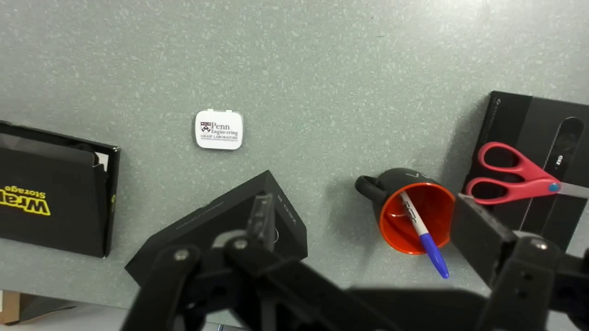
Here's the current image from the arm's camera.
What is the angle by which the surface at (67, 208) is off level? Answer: Approximately 15 deg.
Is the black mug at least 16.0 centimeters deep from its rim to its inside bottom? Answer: No.
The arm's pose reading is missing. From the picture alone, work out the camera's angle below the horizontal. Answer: Approximately 73 deg.
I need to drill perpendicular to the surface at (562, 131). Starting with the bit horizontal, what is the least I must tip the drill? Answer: Approximately 87 deg.
